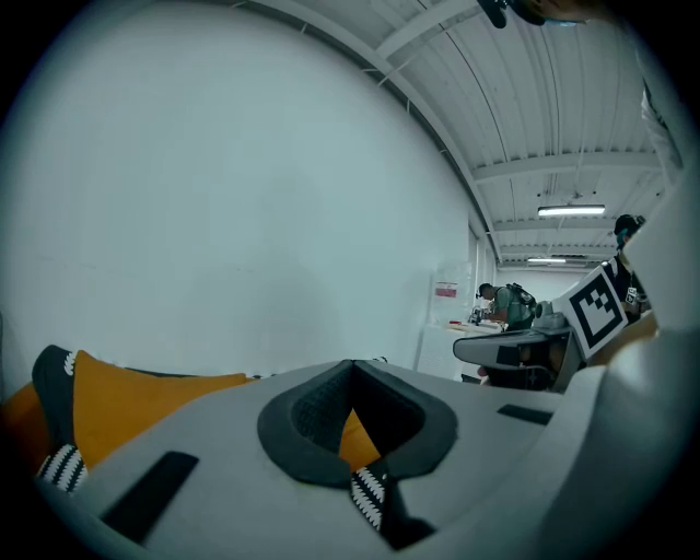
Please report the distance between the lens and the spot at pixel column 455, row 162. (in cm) 174.5cm
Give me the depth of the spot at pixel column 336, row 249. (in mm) 718mm
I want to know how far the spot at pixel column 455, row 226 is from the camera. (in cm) 173.6cm
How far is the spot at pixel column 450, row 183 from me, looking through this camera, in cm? 169.7cm
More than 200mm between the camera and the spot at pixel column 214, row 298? yes
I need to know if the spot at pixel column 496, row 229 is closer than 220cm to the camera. no
